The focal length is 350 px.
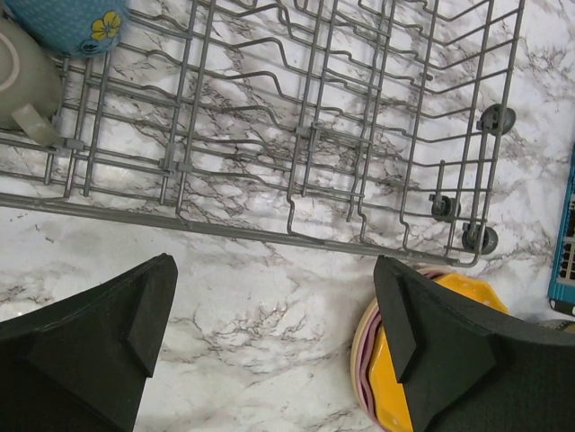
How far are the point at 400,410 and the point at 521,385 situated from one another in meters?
0.386

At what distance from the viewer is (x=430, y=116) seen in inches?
16.13

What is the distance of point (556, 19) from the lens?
1.674 ft

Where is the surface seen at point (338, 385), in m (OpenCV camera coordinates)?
(0.055, 0.191, 0.405)

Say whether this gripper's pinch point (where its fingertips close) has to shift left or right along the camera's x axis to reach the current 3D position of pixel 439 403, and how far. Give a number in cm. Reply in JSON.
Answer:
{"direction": "right", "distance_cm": 4.5}

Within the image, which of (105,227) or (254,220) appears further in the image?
(254,220)

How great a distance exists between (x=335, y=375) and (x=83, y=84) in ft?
1.241

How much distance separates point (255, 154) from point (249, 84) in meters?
0.065

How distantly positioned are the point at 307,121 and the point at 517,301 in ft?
1.428

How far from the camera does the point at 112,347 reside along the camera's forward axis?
99 millimetres

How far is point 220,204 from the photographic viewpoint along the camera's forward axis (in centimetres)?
33.0

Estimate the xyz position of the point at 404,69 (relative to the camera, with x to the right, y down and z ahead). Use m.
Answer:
(0.130, -0.172, 0.399)

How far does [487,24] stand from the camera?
1.185 ft

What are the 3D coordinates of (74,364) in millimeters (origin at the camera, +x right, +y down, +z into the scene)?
(-51, 34, 82)

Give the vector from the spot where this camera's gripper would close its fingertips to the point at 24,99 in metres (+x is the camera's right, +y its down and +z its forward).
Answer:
(-0.157, -0.093, 0.066)

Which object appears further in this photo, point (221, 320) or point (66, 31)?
point (221, 320)

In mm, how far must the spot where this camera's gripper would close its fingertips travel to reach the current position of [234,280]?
202

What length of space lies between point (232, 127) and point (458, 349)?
0.288 meters

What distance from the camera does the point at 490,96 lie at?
46.8 cm

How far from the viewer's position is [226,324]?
34.3cm

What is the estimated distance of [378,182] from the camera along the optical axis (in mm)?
400

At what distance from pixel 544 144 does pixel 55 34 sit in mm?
614

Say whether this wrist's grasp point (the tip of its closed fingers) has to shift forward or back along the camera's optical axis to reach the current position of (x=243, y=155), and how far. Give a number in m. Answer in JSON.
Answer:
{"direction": "forward", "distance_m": 0.179}

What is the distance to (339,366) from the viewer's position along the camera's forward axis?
1.321 ft

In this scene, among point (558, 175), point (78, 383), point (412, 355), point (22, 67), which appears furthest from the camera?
point (558, 175)

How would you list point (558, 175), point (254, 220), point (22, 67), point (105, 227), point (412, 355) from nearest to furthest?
point (412, 355) < point (22, 67) < point (105, 227) < point (254, 220) < point (558, 175)

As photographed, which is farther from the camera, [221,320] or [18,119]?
[221,320]
